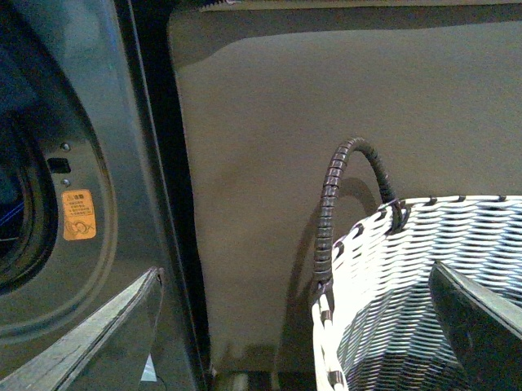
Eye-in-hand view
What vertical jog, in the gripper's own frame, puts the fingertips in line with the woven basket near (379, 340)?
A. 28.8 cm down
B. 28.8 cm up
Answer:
A
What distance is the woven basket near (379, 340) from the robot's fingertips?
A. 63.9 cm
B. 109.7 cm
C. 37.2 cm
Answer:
C
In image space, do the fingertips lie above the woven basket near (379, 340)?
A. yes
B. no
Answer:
A
